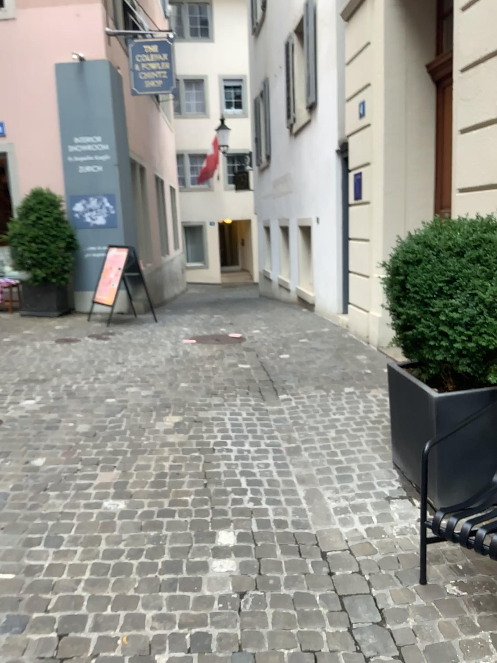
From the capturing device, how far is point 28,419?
3.86 meters

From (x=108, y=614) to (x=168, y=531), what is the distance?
54 centimetres

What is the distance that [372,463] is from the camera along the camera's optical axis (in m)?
3.21

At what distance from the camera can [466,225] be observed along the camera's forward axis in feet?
8.41

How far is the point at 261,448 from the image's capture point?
137 inches

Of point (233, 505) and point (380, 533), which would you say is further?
point (233, 505)

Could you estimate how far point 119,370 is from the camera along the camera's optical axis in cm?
500

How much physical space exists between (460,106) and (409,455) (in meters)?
2.25

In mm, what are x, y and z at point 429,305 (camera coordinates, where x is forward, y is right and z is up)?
(2574, 843, 86)

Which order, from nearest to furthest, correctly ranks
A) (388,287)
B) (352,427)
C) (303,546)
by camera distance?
(303,546) → (388,287) → (352,427)

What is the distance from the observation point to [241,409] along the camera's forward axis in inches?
161

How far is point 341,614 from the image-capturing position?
211 cm

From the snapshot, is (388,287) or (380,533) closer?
(380,533)

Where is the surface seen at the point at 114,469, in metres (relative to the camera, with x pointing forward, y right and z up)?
(3.18, -0.76, -0.83)

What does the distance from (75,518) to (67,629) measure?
2.36 feet

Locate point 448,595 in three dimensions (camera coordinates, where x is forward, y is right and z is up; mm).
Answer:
(2168, 780, -1056)

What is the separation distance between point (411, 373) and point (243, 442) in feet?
3.95

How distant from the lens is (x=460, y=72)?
3529 mm

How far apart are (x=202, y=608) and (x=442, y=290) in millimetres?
1673

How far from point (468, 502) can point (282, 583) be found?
3.34 feet

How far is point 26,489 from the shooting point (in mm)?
2939

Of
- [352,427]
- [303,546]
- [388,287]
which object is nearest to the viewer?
[303,546]
